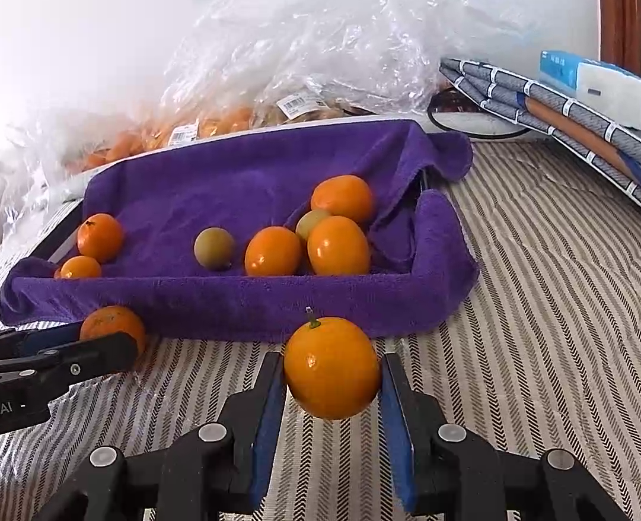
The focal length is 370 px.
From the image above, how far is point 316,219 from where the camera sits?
211 mm

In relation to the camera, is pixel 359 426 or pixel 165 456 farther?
pixel 359 426

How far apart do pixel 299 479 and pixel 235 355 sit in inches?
2.98

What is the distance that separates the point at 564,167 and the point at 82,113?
589 mm

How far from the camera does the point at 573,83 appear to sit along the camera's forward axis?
10.62 inches

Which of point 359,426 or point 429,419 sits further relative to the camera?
point 359,426

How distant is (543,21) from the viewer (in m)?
0.373

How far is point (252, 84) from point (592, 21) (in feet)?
1.734

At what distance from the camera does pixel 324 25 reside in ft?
1.239

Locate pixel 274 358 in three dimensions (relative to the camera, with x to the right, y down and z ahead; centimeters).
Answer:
(-1.5, 3.1, 11.3)

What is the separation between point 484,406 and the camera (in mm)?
134

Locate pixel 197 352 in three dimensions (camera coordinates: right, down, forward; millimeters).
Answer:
(-67, 50, 186)

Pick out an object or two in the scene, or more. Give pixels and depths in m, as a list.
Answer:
- striped bedcover (592, 341): 0.142 m
- folded checked cloth (614, 145): 0.198 m
- tissue pack (592, 83): 0.251 m

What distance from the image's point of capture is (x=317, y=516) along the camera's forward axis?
4.37 inches

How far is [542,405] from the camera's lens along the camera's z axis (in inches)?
4.96

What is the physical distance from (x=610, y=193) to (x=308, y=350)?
0.291 metres

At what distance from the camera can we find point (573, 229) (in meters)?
0.206

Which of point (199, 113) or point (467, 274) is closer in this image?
point (467, 274)
